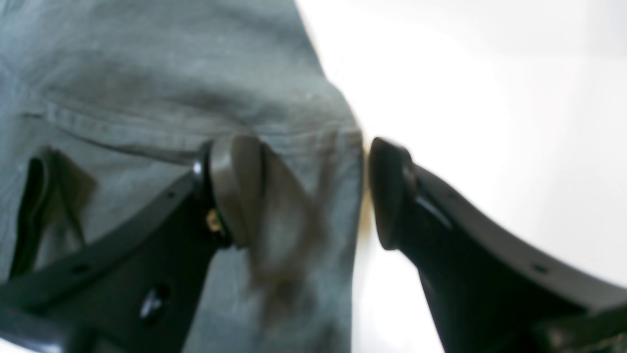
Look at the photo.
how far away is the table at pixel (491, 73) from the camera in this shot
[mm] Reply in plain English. The table at pixel (491, 73) sits 113 mm from the camera.
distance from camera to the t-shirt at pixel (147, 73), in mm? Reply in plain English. Seen from the camera, the t-shirt at pixel (147, 73) lies at a depth of 104 mm.
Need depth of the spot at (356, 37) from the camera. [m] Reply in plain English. In this image, the depth of the spot at (356, 37) is roughly 0.113 m.
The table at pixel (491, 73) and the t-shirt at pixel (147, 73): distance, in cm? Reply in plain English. Measured in 3D, the distance from the table at pixel (491, 73) to the t-shirt at pixel (147, 73) is 14.1 cm.
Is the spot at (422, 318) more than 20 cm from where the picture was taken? No.
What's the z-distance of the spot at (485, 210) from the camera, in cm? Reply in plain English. Along the camera's viewing axis, the spot at (485, 210) is 11.6 cm out.
